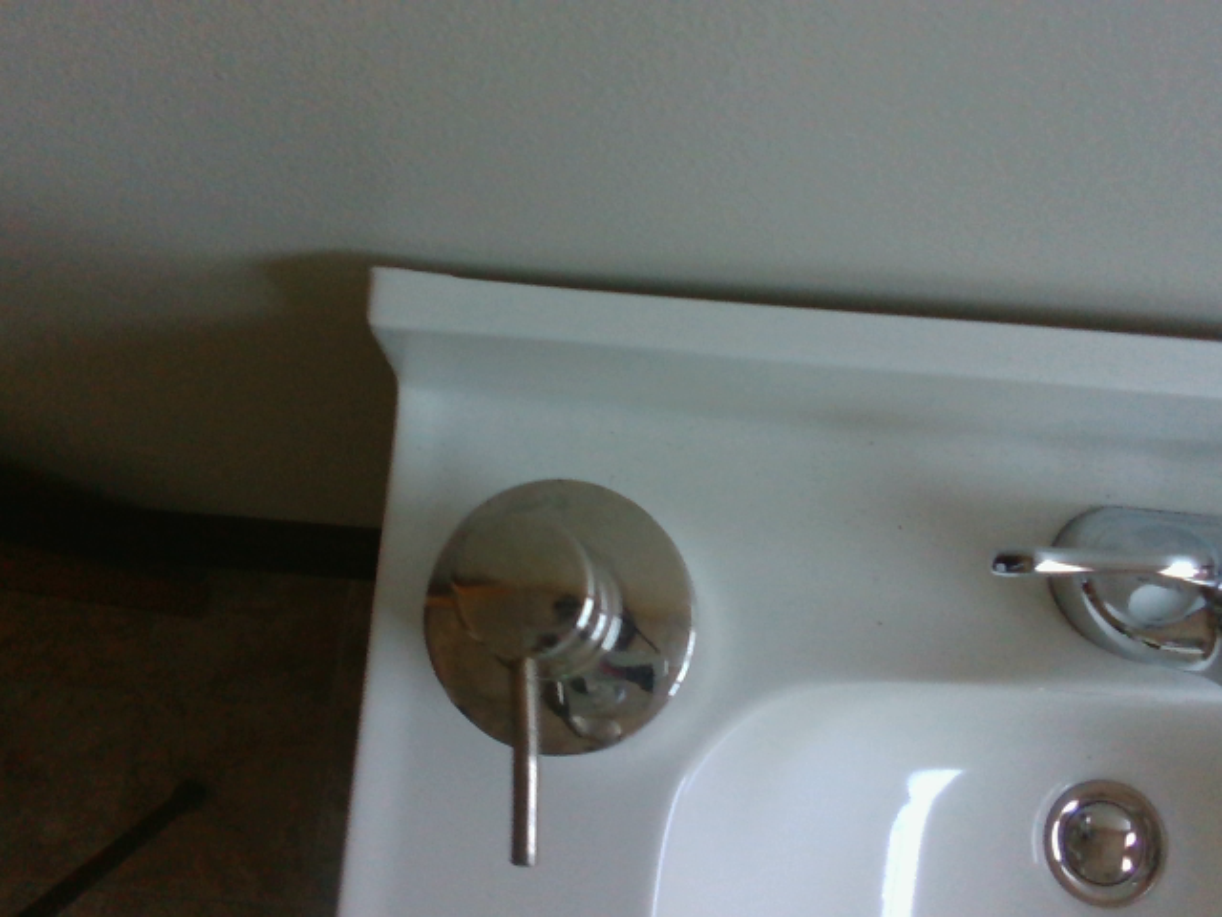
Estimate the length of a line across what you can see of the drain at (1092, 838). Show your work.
True size ~ 5.5 cm
Edge pixels: (1046, 823), (1162, 862)
Size in the image = sqrt((1162 - 1046)**2 + (862 - 823)**2) = 122 px
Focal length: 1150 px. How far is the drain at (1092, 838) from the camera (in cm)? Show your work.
Distance from the camera = focal length * true size / size in the image = 1150 * 5.5 / 122 = 51.8 cm
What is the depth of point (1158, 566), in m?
0.360
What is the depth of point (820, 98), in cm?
25.3
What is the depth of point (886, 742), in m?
0.427
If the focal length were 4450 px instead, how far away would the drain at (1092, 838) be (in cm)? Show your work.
Distance from the camera = focal length * true size / size in the image = 4450 * 5.5 / 122 = 200.6 cm
